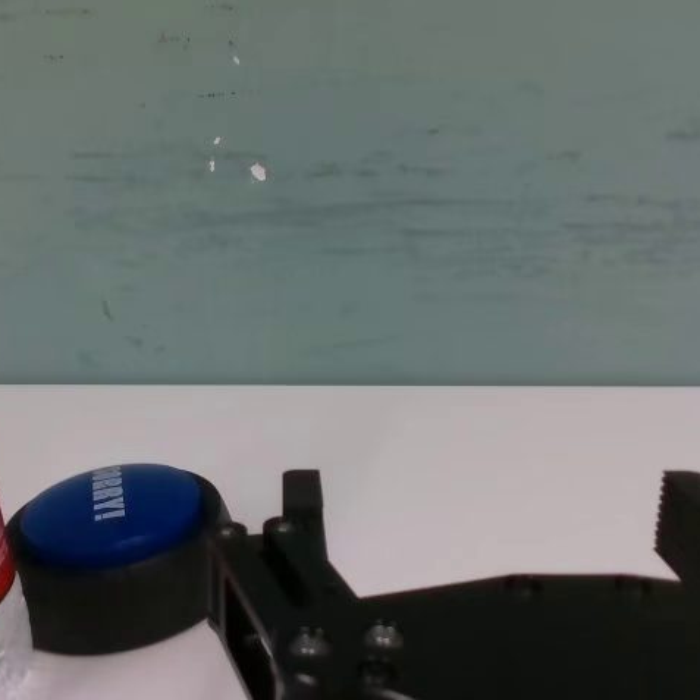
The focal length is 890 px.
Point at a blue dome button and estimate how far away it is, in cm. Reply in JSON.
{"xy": [121, 515], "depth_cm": 30.5}
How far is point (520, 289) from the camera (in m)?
0.47
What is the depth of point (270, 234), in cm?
49.8
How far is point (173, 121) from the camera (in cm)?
49.1
